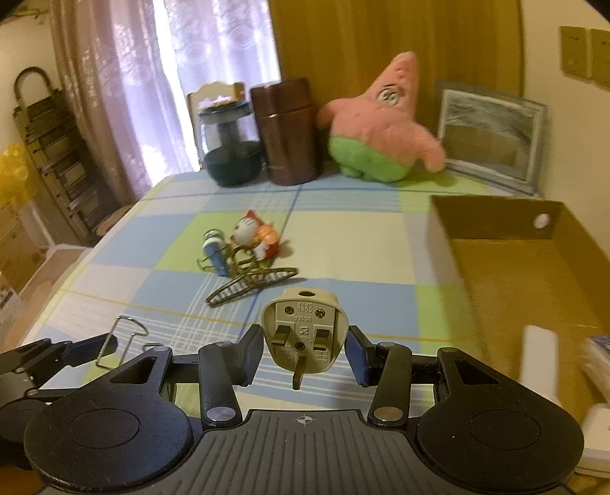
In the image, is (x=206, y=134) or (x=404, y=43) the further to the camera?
(x=206, y=134)

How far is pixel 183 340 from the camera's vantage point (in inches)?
10.97

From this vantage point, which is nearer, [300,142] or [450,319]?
[450,319]

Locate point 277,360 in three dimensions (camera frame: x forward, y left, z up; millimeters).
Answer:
(139, 13, -49)

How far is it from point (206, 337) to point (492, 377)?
0.882 feet

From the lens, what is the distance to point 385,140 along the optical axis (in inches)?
15.85

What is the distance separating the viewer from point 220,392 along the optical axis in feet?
0.217

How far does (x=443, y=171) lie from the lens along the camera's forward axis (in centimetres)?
47.6

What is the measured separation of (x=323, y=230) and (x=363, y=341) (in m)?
0.290

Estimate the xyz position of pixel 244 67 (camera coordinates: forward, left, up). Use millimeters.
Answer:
(1157, 290, 970)

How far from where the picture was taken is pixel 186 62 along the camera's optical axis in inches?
44.80

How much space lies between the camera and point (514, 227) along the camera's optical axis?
0.989ft

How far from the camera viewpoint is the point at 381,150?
1.358 ft

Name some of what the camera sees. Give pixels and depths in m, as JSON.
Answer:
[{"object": "cardboard box", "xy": [507, 267], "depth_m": 0.280}, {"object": "beige three-pin plug", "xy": [304, 330], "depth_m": 0.138}]

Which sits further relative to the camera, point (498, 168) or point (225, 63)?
point (225, 63)

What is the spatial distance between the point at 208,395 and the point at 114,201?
2357 mm

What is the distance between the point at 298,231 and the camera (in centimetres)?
39.9

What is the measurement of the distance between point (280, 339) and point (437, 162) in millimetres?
413
